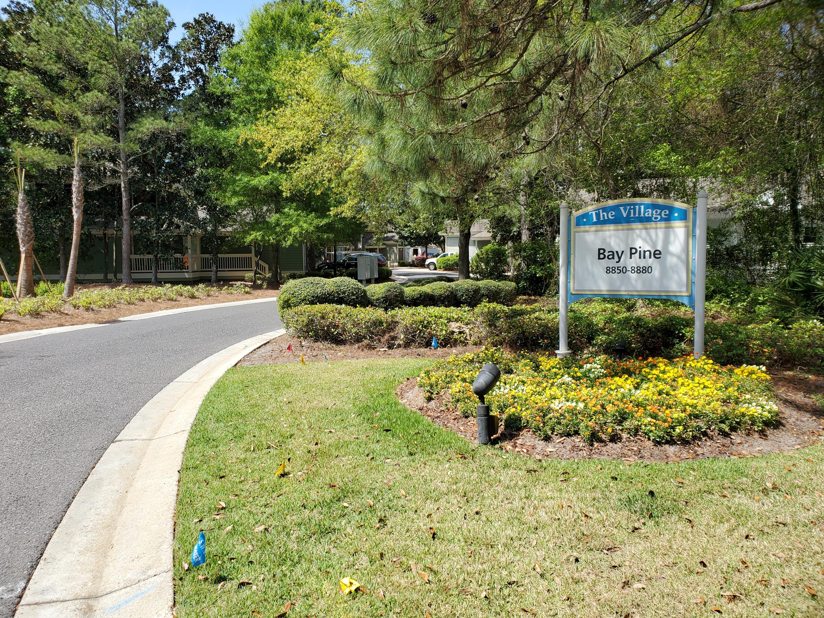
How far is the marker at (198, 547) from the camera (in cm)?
290.0
